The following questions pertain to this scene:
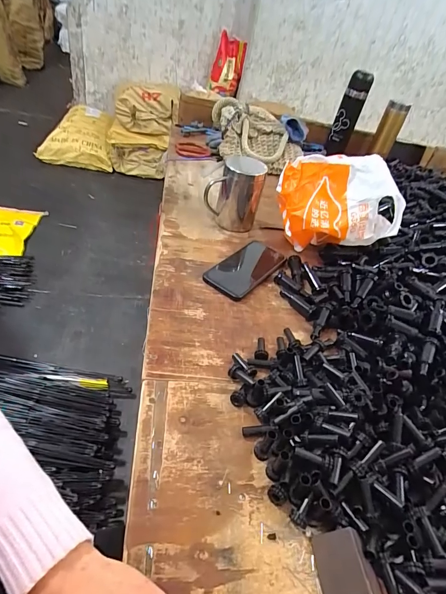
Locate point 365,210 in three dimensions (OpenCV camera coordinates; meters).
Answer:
(0.233, -0.142, 0.581)

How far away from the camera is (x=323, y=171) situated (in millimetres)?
590

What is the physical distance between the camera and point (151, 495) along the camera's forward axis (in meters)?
0.327

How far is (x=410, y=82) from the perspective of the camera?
2.195 meters

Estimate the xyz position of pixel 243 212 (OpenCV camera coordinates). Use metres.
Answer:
(0.042, -0.168, 0.708)

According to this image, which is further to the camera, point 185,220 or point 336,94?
point 336,94

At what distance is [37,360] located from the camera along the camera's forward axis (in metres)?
1.226

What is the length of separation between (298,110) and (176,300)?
2.356m

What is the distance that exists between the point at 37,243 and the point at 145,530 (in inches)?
62.70

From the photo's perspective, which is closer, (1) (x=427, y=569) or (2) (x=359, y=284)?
(1) (x=427, y=569)

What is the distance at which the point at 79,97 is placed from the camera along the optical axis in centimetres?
239.3

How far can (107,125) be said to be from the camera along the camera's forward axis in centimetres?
215.3

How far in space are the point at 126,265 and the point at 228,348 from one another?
1.233 m

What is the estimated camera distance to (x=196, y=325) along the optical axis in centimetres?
48.9

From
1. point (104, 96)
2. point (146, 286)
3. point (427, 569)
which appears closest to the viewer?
point (427, 569)

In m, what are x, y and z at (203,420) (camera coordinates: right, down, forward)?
(-0.022, 0.135, 0.388)

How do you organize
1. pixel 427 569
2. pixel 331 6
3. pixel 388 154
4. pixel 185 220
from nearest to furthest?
pixel 427 569 < pixel 185 220 < pixel 388 154 < pixel 331 6

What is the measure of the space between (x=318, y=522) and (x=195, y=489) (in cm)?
11.7

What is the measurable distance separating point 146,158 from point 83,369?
1.425 m

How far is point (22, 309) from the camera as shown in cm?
135.0

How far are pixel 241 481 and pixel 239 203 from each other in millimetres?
506

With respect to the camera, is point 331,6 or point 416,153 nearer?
point 416,153

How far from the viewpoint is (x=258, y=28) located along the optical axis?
217.5 cm
